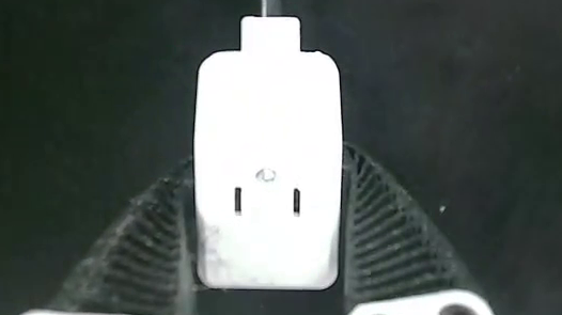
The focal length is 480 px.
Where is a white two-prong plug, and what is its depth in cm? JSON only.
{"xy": [267, 136], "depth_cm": 10.4}
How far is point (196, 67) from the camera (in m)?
0.130
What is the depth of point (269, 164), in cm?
10.5
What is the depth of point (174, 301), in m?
0.085
